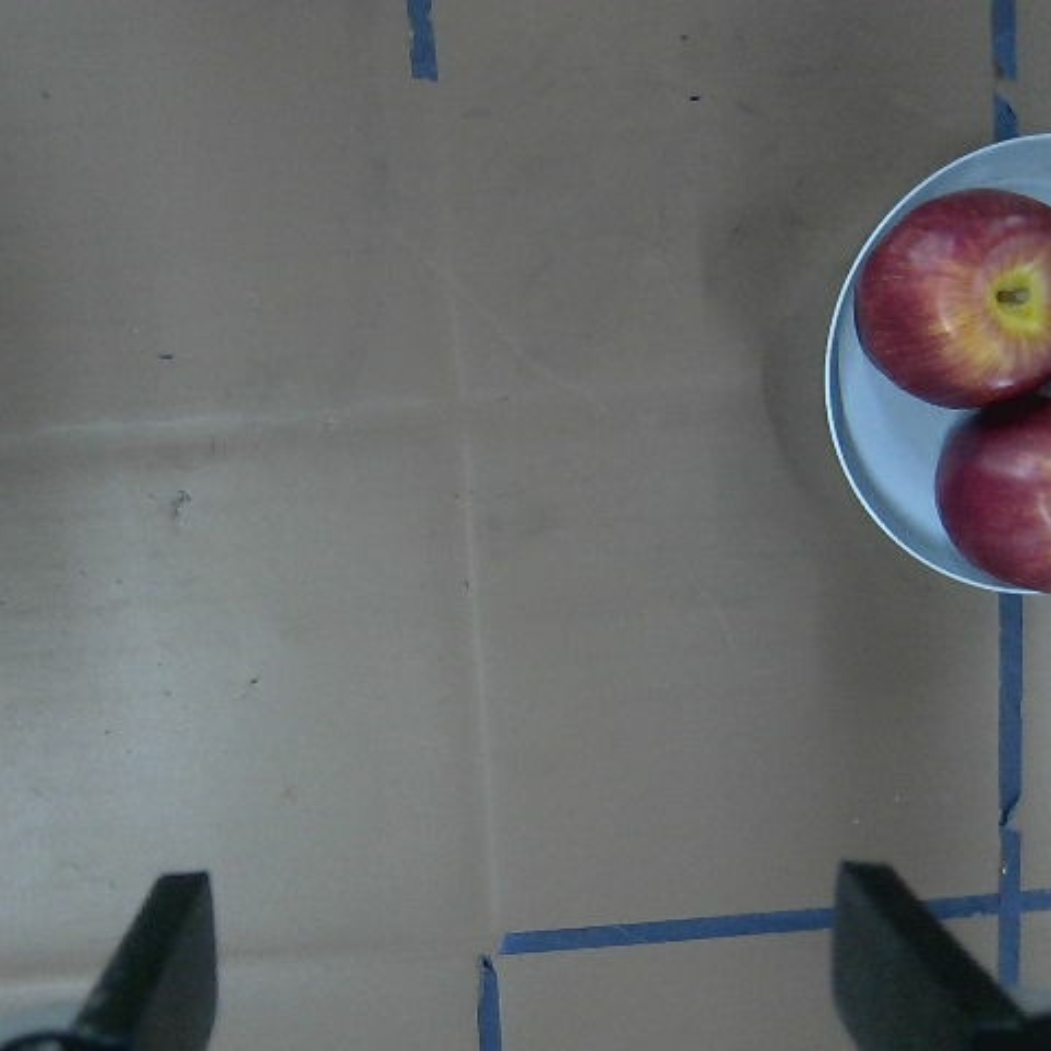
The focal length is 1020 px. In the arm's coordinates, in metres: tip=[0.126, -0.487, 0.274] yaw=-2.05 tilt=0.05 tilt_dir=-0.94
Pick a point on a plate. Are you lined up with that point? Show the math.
Plate: at (876, 449)
Going straight down, the gripper lands at: (461, 627)
Gap right in the picture ≈ 0.173 m
Gap up in the picture ≈ 0.071 m
Picture right, in the arm's axes = (cos(yaw), sin(yaw)) = (cos(-2.05), sin(-2.05)) = (-0.461, -0.887)
Picture up, in the arm's axes = (-sin(yaw), cos(yaw)) = (0.887, -0.461)
Move = gap right · picture right + gap up · picture up = 0.173 · (-0.461, -0.887) + 0.071 · (0.887, -0.461) = (-0.017, -0.186) m
Goal = tip + move = (0.126, -0.487) + (-0.017, -0.186) = (0.109, -0.673) m
Length of the move = √((-0.017)² + (-0.186)²) = 0.187 m
Lined up (within 0.02 m)? 0.187 ≥ 0.02, so no
